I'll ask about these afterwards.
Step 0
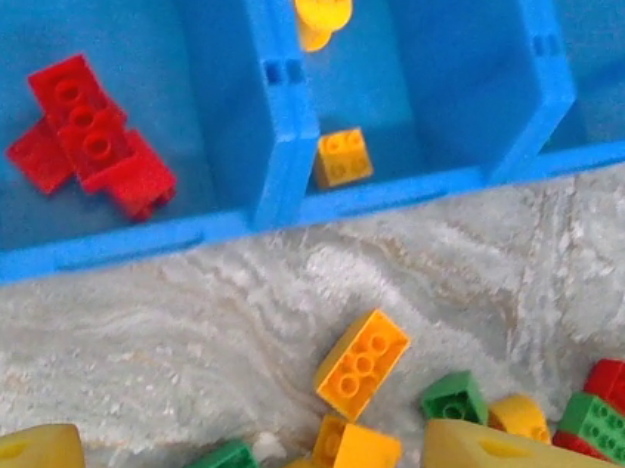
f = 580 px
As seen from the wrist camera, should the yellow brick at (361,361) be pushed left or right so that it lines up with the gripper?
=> left
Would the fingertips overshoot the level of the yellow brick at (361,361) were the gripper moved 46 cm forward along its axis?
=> Yes
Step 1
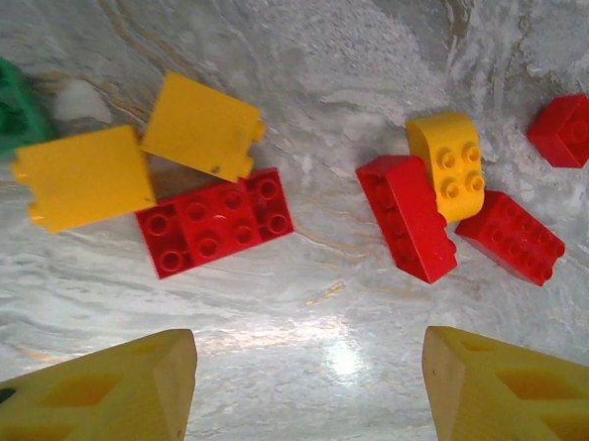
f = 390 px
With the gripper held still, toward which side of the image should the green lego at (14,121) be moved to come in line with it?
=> right
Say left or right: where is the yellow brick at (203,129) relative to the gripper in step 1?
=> left
